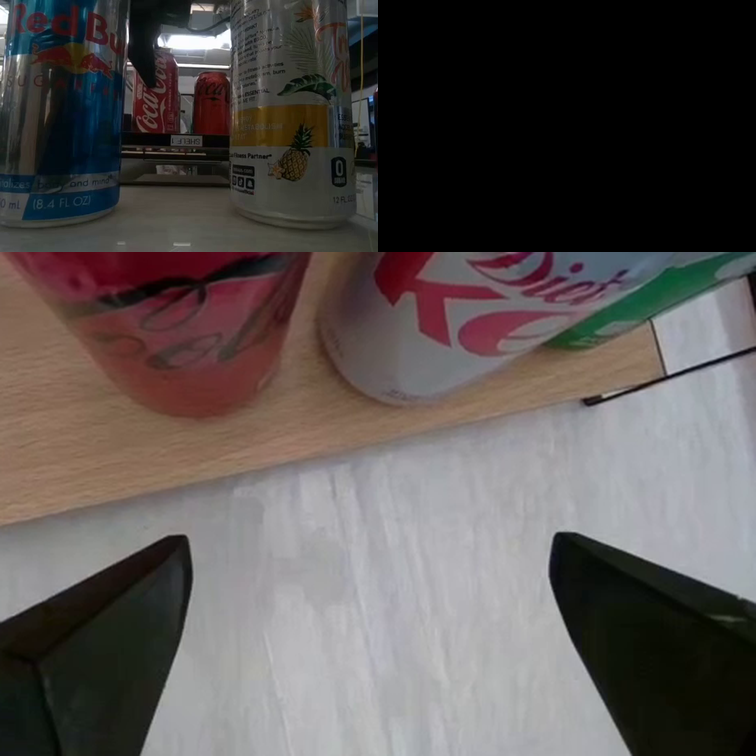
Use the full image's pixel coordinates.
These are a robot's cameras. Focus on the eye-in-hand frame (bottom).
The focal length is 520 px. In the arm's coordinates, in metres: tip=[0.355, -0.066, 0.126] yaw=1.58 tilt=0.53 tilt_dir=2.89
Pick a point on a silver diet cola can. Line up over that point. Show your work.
Silver diet cola can: pixel (469, 304)
Going straight down, the gripper lands at: (305, 565)
Error right in the picture ≈ 0.020 m
Error up in the picture ≈ 0.057 m
Picture right, in the arm's axes = (cos(yaw), sin(yaw)) = (cos(1.58), sin(1.58)) = (-0.009, 1.000)
Picture up, in the arm's axes = (-sin(yaw), cos(yaw)) = (-1.000, -0.009)
Move = error right × picture right + error up × picture up = 0.020 × (-0.009, 1.000) + 0.057 × (-1.000, -0.009) = (-0.057, 0.019) m
New position = tip + move = (0.355, -0.066) + (-0.057, 0.019) = (0.298, -0.047) m
Length of the move = √((-0.057)² + 0.019²) = 0.060 m
Already lined up (within 0.02 m)? 0.060 ≥ 0.02, so no
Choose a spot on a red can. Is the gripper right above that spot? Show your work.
Red can: pixel (171, 304)
Going straight down, the gripper lands at: (305, 565)
Error right in the picture ≈ -0.042 m
Error up in the picture ≈ 0.046 m
Picture right, in the arm's axes = (cos(yaw), sin(yaw)) = (cos(1.58), sin(1.58)) = (-0.009, 1.000)
Picture up, in the arm's axes = (-sin(yaw), cos(yaw)) = (-1.000, -0.009)
Move = error right × picture right + error up × picture up = -0.042 × (-0.009, 1.000) + 0.046 × (-1.000, -0.009) = (-0.046, -0.042) m
New position = tip + move = (0.355, -0.066) + (-0.046, -0.042) = (0.309, -0.108) m
Length of the move = √((-0.046)² + (-0.042)²) = 0.062 m
Lined up (within 0.02 m)? 0.062 ≥ 0.02, so no
